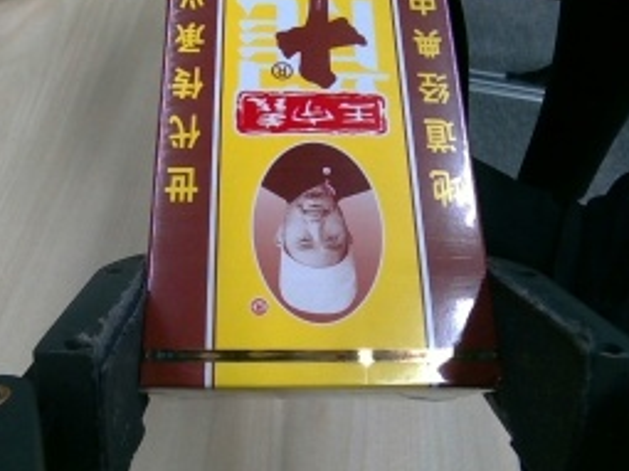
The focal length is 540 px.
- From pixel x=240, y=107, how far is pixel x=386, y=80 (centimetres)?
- 3 centimetres
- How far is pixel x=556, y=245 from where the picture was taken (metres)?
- The depth is 0.34 metres.
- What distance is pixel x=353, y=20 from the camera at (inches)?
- About 4 inches from the camera.
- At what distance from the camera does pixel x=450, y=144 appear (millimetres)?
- 93 millimetres.
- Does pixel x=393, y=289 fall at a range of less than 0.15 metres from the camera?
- Yes
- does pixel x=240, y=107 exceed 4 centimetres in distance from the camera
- Yes
